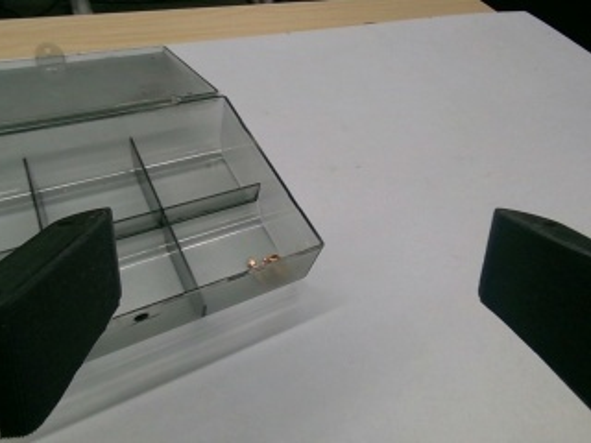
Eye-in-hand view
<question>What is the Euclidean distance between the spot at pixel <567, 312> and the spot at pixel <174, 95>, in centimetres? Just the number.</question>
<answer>23.7</answer>
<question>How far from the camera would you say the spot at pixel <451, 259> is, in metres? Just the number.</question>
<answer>0.271</answer>
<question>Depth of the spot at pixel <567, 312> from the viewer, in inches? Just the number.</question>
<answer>3.1</answer>
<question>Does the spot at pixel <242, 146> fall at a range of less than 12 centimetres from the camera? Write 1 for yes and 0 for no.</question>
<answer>0</answer>
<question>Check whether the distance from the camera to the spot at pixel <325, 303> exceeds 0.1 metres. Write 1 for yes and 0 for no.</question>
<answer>1</answer>
